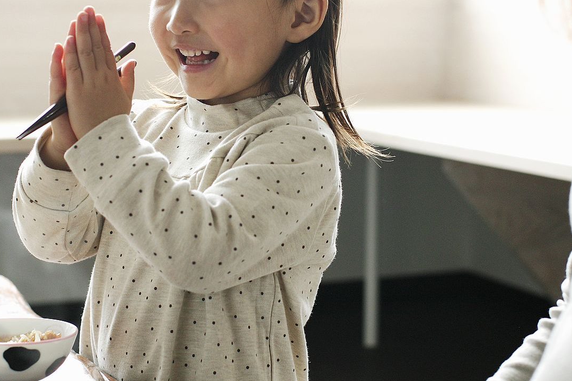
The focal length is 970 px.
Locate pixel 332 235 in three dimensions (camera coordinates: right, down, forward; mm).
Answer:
(56, 54, 1183)

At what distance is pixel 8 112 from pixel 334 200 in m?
2.27

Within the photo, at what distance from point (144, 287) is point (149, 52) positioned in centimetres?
231

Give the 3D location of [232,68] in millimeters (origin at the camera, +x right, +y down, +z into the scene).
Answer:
(-65, -148, 1167)

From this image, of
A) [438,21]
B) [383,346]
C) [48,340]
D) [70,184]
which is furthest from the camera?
[438,21]

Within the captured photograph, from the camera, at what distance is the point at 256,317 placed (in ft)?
3.65

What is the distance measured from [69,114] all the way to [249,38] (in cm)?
26

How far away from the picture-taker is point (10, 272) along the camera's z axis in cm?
317

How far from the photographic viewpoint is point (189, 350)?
3.60 feet

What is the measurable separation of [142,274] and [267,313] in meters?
0.15

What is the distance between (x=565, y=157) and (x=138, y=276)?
4.20 ft

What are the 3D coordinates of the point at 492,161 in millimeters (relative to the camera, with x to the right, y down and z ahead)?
(479, -68, 2273)

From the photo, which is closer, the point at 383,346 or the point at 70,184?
the point at 70,184

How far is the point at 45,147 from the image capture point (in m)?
1.15

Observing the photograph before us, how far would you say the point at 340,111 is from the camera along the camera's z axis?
1.29 m

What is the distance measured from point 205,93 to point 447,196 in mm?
2829

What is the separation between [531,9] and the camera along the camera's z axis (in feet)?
11.3

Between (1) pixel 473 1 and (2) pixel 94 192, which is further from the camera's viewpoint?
(1) pixel 473 1

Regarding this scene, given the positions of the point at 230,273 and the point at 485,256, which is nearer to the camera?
the point at 230,273

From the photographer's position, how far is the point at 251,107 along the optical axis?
47.6 inches

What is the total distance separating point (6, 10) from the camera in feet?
10.3

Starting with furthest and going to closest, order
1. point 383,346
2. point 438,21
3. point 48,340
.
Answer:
point 438,21 > point 383,346 > point 48,340

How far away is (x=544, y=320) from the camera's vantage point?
95 cm
